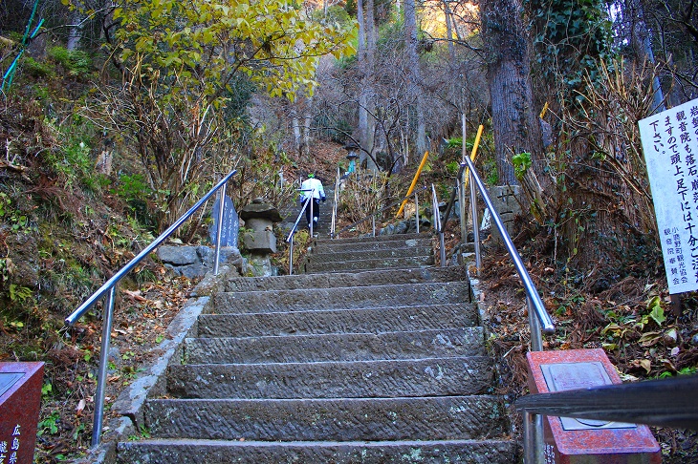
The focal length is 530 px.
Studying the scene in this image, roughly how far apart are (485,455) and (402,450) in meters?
0.38

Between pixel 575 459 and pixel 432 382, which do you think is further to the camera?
pixel 432 382

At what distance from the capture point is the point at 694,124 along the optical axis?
8.95ft

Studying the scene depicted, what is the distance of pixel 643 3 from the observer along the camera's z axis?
8.05 metres

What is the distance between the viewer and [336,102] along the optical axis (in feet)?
60.7

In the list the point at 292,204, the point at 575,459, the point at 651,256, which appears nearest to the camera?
the point at 575,459

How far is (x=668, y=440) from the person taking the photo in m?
2.18

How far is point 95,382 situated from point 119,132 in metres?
3.29

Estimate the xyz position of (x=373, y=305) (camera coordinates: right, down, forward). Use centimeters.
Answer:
(19, 57, 406)

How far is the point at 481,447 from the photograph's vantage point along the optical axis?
2453 mm

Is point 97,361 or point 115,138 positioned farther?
point 115,138

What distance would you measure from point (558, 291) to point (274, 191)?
514 cm

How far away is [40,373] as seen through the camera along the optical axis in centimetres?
211

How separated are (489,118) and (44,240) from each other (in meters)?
12.4

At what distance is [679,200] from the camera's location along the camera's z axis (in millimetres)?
2719

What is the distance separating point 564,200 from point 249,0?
3852 mm

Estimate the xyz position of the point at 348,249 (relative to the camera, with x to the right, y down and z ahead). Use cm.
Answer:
(-1, 24, 718)

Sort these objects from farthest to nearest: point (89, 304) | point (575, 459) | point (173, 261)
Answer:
point (173, 261) > point (89, 304) > point (575, 459)

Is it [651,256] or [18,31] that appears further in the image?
[18,31]

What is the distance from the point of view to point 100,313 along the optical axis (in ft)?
12.5

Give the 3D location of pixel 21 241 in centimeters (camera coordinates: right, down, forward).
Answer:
(-224, 6, 362)

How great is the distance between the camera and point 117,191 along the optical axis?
528 cm

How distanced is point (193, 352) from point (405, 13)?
1603 cm
